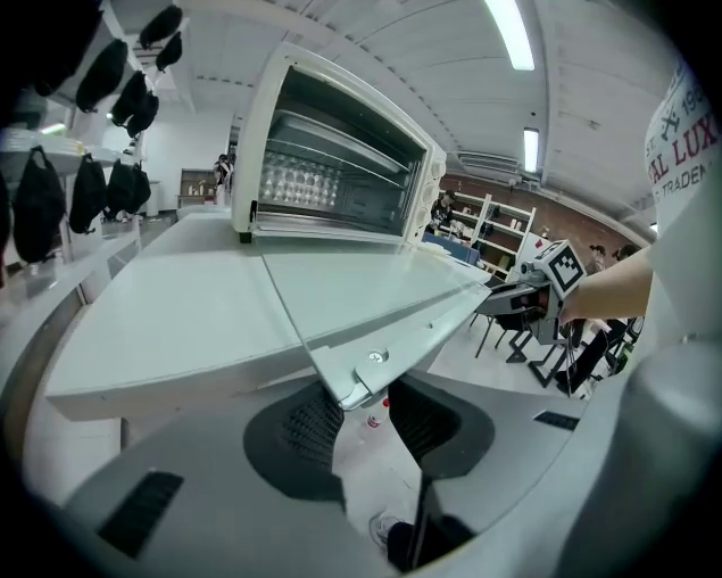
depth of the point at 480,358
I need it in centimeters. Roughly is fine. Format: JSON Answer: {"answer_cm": 132}
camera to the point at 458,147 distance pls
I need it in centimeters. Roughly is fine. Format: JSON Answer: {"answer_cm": 274}
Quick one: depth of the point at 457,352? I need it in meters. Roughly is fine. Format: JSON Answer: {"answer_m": 1.36}
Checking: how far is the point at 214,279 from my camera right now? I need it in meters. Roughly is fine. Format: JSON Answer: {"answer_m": 0.13}
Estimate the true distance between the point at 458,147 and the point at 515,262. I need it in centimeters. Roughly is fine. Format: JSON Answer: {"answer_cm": 269}
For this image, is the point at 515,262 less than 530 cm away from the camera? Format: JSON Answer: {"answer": true}
